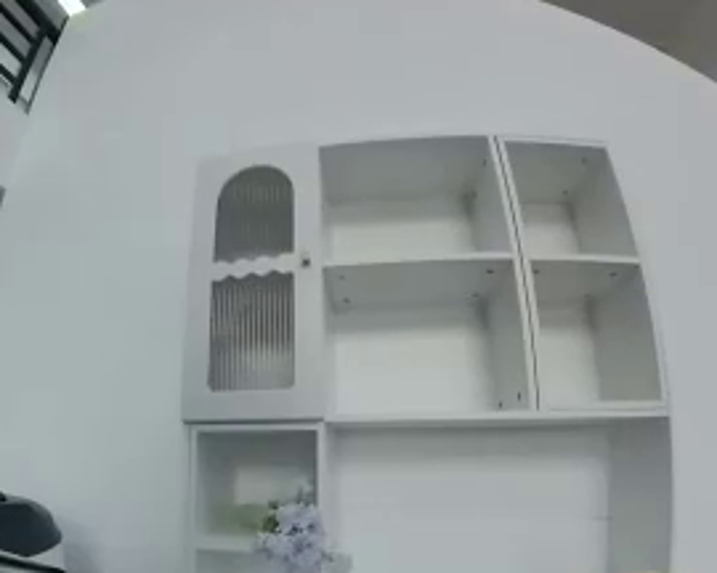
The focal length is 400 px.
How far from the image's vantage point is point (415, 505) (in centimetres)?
87.6

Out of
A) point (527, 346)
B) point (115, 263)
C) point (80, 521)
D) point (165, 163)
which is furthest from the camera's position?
point (165, 163)

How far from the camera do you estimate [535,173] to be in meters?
1.066

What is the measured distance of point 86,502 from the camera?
89.0 centimetres

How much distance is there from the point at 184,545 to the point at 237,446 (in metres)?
0.317

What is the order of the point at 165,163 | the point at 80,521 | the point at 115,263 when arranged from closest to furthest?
1. the point at 80,521
2. the point at 115,263
3. the point at 165,163

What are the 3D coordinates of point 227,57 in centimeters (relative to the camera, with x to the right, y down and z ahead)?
(-47.1, -92.9, 153.2)

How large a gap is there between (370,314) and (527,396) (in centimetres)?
45.6

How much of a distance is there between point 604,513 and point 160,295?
1358 mm

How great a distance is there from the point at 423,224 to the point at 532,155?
0.332m

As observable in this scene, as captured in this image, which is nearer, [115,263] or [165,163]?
[115,263]

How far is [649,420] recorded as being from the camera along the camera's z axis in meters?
0.771

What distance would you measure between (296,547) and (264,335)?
42.0 centimetres

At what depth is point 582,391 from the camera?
97.3cm

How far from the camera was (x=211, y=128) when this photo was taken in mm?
1371

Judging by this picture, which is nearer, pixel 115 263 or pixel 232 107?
pixel 115 263

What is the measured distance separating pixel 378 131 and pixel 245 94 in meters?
0.509

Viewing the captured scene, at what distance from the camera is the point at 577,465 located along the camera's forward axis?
89.9cm

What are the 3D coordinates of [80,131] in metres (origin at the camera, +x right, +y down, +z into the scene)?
(-1.110, -0.730, 1.493)

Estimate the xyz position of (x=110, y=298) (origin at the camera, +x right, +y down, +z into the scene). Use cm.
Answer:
(-77.6, 0.0, 114.5)

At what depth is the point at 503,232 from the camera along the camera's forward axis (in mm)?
912

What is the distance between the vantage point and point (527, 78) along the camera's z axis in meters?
1.383

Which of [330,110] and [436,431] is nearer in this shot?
[436,431]
